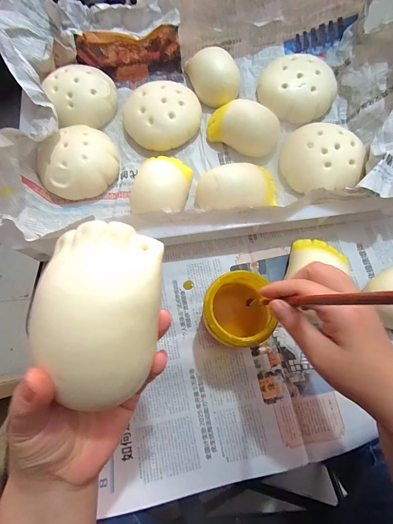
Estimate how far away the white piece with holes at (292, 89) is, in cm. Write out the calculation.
Endpoints: (256, 89), (337, 89)
Physical size ≈ 13.7 cm
Apparent size = 337 - 256 = 81 px
Focal length ≈ 270 px
Distance from the camera = focal length * physical size / apparent size = 270 * 13.7 / 81 = 45.7 cm
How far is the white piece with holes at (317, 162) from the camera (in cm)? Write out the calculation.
Endpoints: (278, 158), (365, 158)
Physical size ≈ 13.3 cm
Apparent size = 365 - 278 = 87 px
Distance from the camera = focal length * physical size / apparent size = 270 * 13.3 / 87 = 41.3 cm
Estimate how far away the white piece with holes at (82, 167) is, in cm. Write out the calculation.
Endpoints: (36, 163), (119, 163)
Physical size ≈ 12.9 cm
Apparent size = 119 - 36 = 83 px
Distance from the camera = focal length * physical size / apparent size = 270 * 12.9 / 83 = 42.0 cm
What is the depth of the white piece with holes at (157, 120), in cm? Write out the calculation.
Endpoints: (122, 116), (202, 116)
Physical size ≈ 13.2 cm
Apparent size = 202 - 122 = 80 px
Distance from the camera = focal length * physical size / apparent size = 270 * 13.2 / 80 = 44.5 cm
